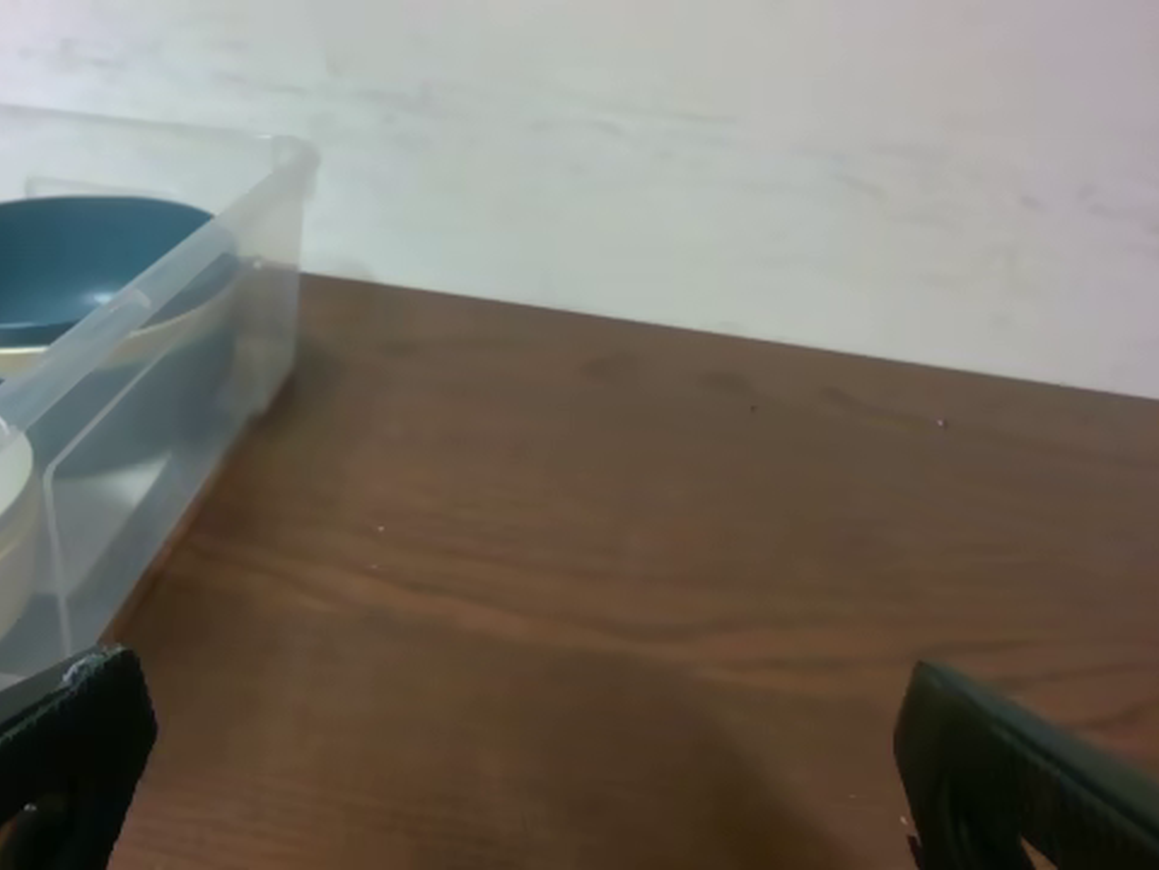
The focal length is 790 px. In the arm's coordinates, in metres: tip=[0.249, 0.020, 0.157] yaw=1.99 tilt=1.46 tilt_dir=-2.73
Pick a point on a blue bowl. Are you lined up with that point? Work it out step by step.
Blue bowl: at (162, 414)
Where the gripper would land if lowered vertically: below the picture
Gap right in the picture: about -0.141 m
Gap up in the picture: about 0.215 m
Picture right, in the arm's axes = (cos(yaw), sin(yaw)) = (cos(1.99), sin(1.99)) = (-0.407, 0.913)
Picture up, in the arm's axes = (-sin(yaw), cos(yaw)) = (-0.913, -0.407)
Move = gap right * picture right + gap up * picture up = -0.141 * (-0.407, 0.913) + 0.215 * (-0.913, -0.407) = (-0.139, -0.216) m
New position = tip + move = (0.249, 0.020) + (-0.139, -0.216) = (0.110, -0.196) m
Distance to move = sqrt((-0.139)^2 + (-0.216)^2) = 0.257 m
Lined up (within 0.02 m)? 0.257 >= 0.02, so no
